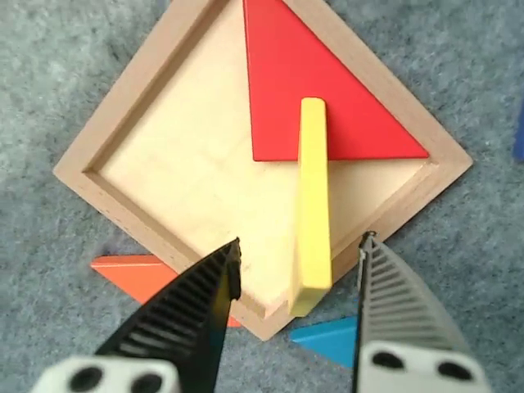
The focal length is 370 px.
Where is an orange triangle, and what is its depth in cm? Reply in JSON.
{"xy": [141, 276], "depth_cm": 16.5}
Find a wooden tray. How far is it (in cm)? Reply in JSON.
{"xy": [160, 160], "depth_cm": 15.5}
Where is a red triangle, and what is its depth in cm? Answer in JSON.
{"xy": [291, 67], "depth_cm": 13.2}
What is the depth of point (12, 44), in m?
0.145
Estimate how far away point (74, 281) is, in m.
0.179
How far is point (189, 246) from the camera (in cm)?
16.6
